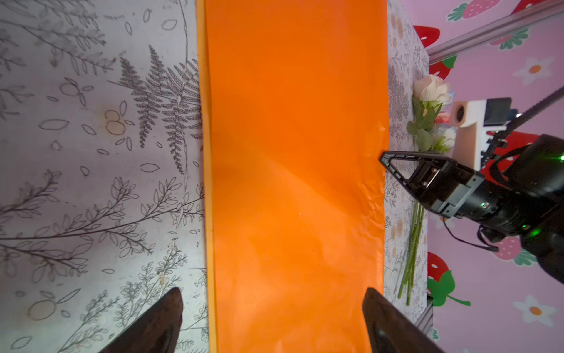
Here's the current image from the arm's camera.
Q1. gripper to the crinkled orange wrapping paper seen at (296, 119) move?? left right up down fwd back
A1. 2.6 cm to the right, 5.2 cm up and 15.0 cm forward to reach the crinkled orange wrapping paper seen at (296, 119).

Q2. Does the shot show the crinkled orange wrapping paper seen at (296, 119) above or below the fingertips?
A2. The crinkled orange wrapping paper seen at (296, 119) appears above the fingertips in the shot.

